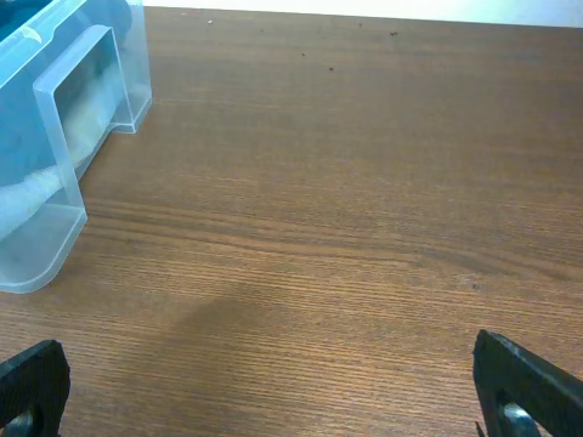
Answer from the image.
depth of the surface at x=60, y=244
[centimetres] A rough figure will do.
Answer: Approx. 26 centimetres
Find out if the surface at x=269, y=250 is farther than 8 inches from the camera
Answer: Yes
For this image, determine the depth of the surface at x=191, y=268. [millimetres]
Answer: Approx. 260 millimetres
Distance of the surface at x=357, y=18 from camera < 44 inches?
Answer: Yes
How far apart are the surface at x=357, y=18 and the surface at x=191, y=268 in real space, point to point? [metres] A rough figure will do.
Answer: Approx. 0.46 metres
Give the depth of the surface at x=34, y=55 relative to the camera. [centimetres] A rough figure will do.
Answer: Approx. 19 centimetres
